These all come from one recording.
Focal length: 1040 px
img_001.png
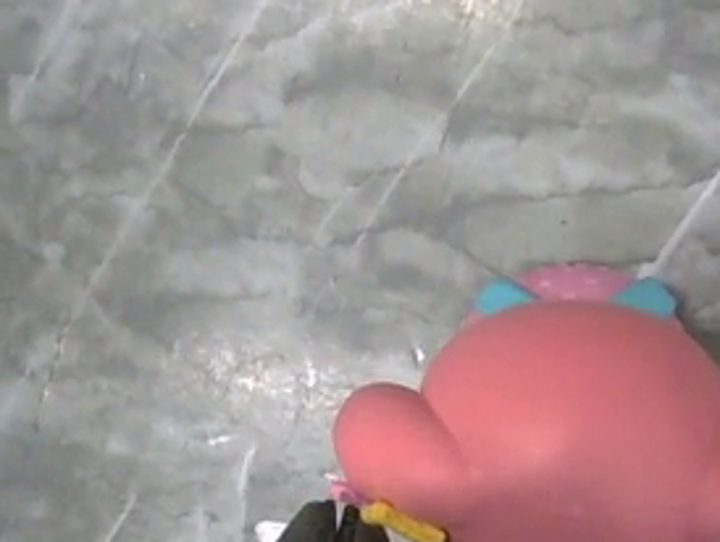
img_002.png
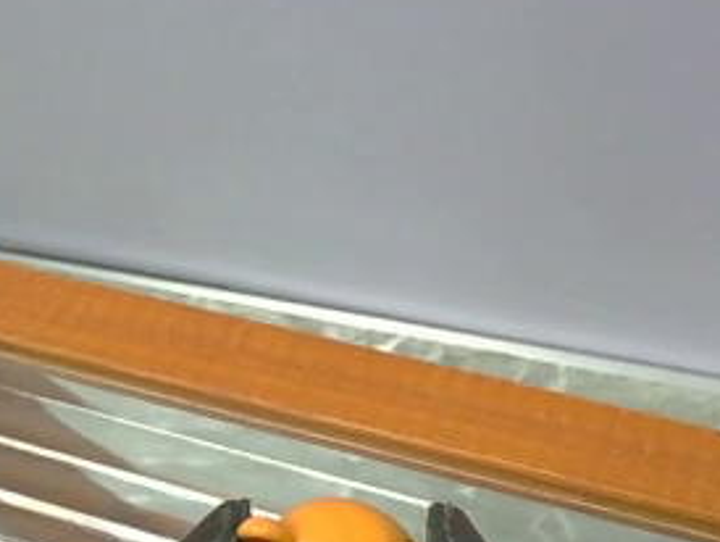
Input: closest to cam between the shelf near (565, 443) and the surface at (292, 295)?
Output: shelf near (565, 443)
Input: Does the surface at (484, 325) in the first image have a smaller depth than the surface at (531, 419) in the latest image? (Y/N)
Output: Y
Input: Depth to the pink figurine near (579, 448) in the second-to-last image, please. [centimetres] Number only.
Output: 11.4
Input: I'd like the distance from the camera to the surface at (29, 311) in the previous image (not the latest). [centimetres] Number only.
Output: 19.3
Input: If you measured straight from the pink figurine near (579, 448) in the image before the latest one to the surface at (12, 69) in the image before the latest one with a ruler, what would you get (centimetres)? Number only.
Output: 12.6
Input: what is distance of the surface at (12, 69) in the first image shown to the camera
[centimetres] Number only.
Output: 18.8
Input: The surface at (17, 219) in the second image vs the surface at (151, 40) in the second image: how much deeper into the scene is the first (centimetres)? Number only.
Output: 14.2
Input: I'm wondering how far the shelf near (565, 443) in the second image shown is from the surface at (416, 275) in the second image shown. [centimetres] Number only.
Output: 35.6
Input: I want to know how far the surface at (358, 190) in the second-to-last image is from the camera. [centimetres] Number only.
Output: 17.3
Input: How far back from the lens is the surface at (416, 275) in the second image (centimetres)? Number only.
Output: 53.4
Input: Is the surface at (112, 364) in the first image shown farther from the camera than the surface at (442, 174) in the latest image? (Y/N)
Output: N
